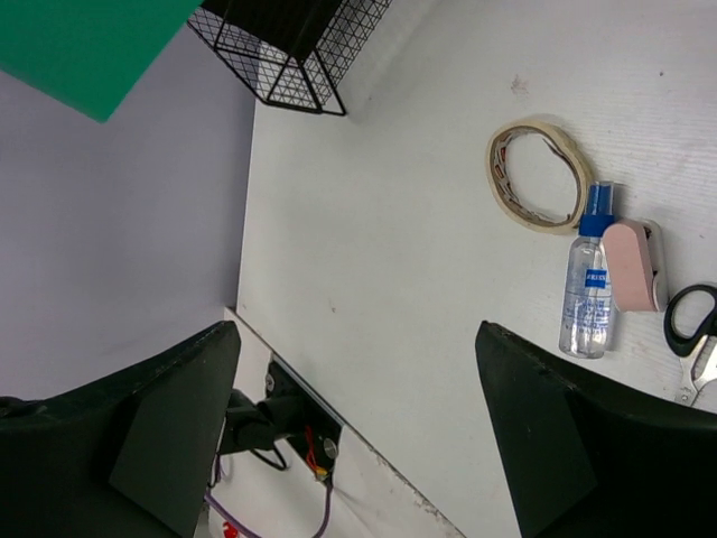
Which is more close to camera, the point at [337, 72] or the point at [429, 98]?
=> point at [429, 98]
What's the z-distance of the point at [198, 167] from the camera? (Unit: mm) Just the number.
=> 743
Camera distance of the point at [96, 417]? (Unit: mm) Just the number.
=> 70
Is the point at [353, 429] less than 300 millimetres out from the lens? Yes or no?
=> no
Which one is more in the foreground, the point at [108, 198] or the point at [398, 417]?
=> point at [398, 417]
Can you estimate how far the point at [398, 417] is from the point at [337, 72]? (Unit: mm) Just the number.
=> 432
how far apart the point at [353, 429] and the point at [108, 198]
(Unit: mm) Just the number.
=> 505
